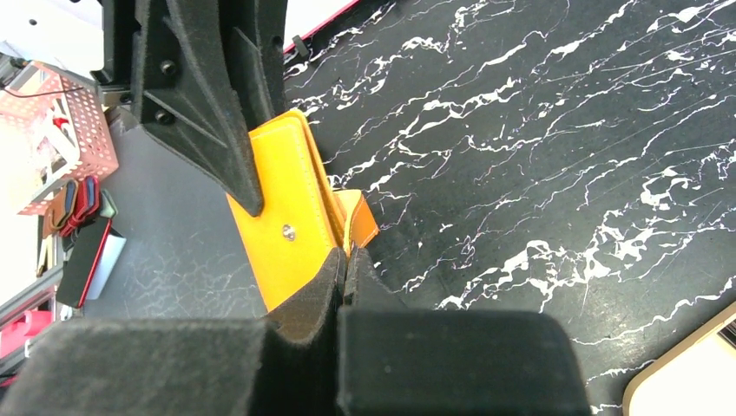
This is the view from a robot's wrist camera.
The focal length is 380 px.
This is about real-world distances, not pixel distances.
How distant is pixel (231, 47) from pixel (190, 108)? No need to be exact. 37 mm
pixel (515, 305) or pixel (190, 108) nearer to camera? pixel (190, 108)
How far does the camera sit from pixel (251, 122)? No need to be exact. 189 mm
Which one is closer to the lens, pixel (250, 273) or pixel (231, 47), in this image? pixel (231, 47)
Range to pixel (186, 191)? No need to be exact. 631 mm
